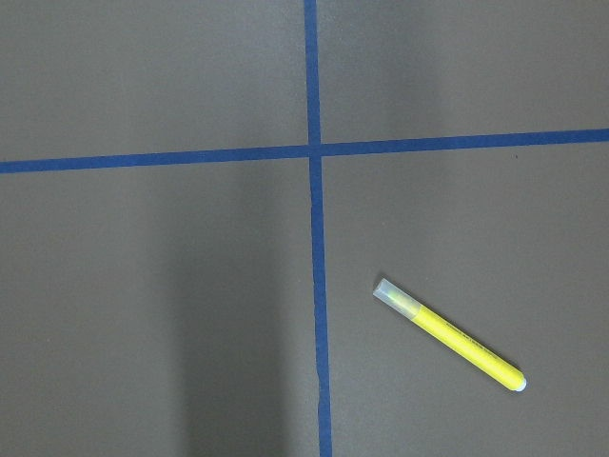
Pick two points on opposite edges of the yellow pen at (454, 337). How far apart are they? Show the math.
True size ≈ 13.6 cm
Edges: (378, 284), (524, 387)
Size in the image = sqrt((524 - 378)^2 + (387 - 284)^2) = 179 px
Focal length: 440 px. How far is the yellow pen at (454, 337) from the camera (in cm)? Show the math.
Depth = focal length * true size / size in the image = 440 * 13.6 / 179 = 33.4 cm
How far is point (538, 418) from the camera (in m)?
0.345
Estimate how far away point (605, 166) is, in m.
0.344
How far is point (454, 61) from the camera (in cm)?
35.3
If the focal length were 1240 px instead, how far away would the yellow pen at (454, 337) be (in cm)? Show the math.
Depth = focal length * true size / size in the image = 1240 * 13.6 / 179 = 94.2 cm
